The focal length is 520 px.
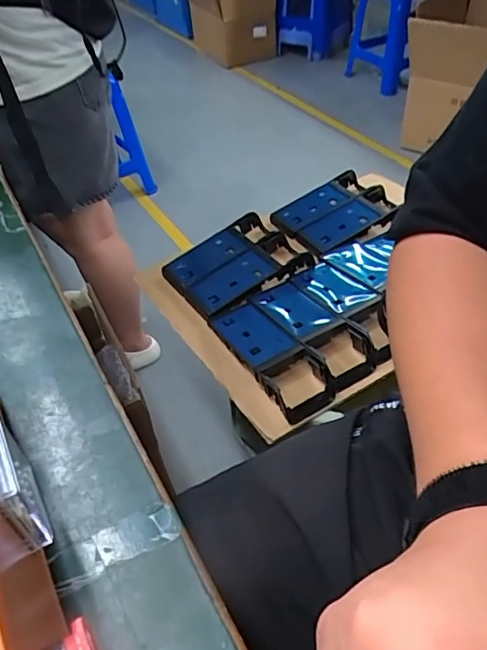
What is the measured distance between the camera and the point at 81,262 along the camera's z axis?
102.3cm

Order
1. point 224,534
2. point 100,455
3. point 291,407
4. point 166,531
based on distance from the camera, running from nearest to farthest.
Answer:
point 166,531, point 100,455, point 224,534, point 291,407

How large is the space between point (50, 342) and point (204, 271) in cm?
44.6

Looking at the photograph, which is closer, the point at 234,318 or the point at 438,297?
the point at 438,297

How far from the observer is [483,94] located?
309mm

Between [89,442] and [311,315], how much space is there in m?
0.448

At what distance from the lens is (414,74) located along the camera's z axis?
72.96 inches

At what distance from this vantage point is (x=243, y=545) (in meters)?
0.402

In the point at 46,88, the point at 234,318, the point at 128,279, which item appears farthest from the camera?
the point at 128,279

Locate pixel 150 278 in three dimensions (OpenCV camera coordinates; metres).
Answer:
(-0.149, -0.075, 0.833)

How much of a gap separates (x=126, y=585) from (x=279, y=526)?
0.153 m

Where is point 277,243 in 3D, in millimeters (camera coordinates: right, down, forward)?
(56, -134, 863)

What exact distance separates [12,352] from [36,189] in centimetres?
53.2

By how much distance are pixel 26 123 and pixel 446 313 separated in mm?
749

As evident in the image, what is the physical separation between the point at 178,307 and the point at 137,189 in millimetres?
1172

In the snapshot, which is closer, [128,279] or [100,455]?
[100,455]

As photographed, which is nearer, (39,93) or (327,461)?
(327,461)

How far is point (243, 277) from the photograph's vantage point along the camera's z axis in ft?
2.654

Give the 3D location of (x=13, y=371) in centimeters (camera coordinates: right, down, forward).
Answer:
(-17.0, 3.5, 38.5)

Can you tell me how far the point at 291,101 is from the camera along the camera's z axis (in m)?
2.527

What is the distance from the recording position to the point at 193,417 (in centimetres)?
120.6

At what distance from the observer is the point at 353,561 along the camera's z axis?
1.213 ft

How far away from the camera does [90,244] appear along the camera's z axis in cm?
99.5
